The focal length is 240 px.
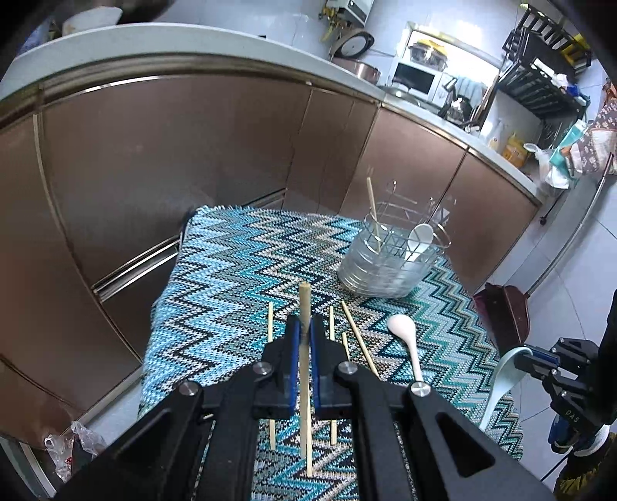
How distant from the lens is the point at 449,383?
285mm

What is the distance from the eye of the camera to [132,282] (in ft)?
1.169

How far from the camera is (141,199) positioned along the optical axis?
303mm

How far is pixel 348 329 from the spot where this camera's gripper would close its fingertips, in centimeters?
21.4

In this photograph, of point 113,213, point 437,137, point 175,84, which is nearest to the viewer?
point 175,84

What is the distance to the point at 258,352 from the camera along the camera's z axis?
10.58 inches

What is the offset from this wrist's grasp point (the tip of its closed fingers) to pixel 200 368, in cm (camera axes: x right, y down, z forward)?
(-12.0, 9.0, 10.2)

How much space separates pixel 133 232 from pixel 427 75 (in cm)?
169.9

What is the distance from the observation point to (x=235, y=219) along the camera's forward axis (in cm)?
43.7

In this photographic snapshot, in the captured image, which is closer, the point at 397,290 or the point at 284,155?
the point at 397,290

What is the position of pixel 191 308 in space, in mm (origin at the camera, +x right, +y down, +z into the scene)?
(-152, 64, 285)

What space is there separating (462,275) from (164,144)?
1.337m

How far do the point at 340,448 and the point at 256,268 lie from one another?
282mm

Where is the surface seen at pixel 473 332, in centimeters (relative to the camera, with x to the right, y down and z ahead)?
(34.1, 14.8, 37.6)

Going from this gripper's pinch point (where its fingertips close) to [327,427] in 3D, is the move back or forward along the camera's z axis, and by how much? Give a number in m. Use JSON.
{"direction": "forward", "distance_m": 0.087}

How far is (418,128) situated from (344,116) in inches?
16.20

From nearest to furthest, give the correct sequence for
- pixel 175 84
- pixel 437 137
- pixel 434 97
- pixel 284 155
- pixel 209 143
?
pixel 175 84 < pixel 209 143 < pixel 284 155 < pixel 437 137 < pixel 434 97

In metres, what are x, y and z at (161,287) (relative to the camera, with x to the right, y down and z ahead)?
(-0.302, 0.058, 0.430)

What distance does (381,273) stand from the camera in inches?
13.29

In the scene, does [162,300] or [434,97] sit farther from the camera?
[434,97]

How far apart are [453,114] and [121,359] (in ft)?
6.144

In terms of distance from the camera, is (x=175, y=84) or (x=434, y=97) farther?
(x=434, y=97)

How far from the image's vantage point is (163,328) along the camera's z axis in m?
0.250

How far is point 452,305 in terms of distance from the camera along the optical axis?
16.50 inches

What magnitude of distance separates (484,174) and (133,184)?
47.36 inches

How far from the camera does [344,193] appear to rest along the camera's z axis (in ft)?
3.968

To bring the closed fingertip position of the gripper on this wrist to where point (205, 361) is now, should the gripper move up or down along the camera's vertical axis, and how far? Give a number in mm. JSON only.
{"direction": "down", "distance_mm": 84}
